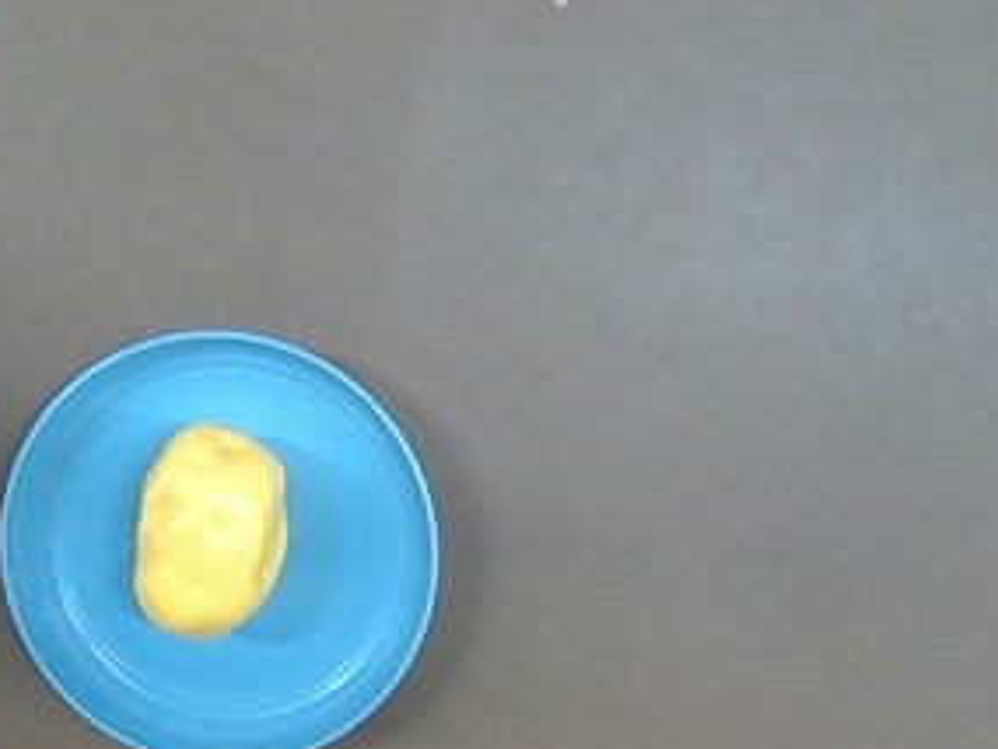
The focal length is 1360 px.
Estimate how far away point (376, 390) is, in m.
0.614
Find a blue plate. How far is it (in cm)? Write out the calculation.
Pixel: (271, 691)
Endpoints: (1, 549), (435, 549)
Size in the image = 435 - 1 = 434 px
True size ~ 19.6 cm
Depth = focal length * true size / size in the image = 1360 * 19.6 / 434 = 61.4 cm
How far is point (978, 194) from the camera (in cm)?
58.6
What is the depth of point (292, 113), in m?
0.596
